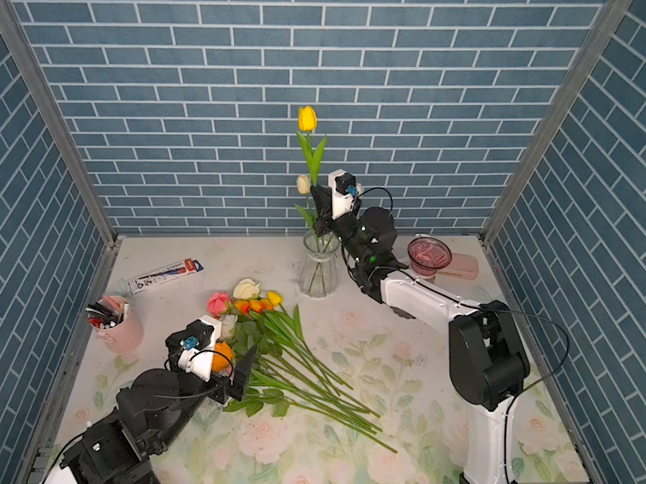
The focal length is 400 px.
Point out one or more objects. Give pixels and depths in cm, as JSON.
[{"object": "pink rose", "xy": [217, 303], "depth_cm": 99.7}, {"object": "cream rose", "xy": [245, 285], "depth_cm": 105.4}, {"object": "pink pen holder cup", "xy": [115, 322], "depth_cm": 89.6}]
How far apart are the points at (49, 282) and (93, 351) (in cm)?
19.7
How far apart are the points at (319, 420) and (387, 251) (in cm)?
40.8
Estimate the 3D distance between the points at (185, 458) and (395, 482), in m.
0.43
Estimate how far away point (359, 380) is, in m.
0.94
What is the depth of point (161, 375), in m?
0.50
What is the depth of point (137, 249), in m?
1.21
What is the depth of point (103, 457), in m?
0.49
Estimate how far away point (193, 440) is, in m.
0.85
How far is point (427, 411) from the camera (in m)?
0.90
